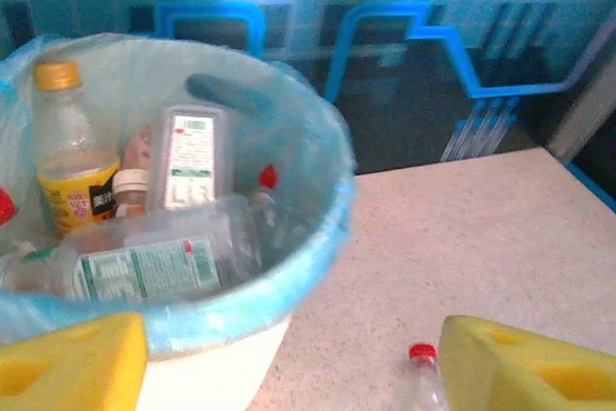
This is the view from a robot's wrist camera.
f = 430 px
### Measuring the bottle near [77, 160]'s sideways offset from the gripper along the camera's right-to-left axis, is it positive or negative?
Positive

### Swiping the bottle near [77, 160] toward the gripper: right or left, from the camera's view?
Right

